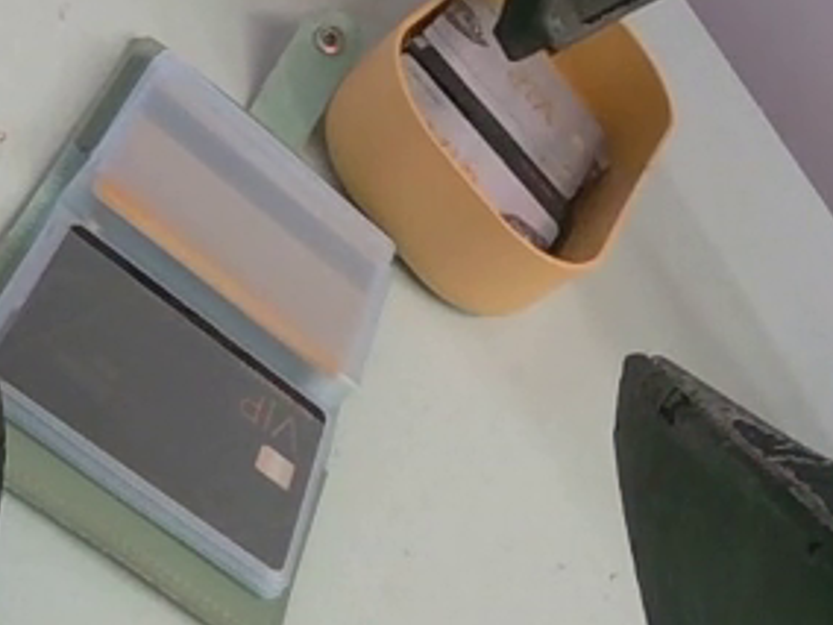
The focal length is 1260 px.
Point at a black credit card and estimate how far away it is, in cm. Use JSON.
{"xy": [109, 356], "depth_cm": 29.9}
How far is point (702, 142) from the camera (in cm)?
64.5
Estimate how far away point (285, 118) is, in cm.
41.3
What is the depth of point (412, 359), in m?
0.394
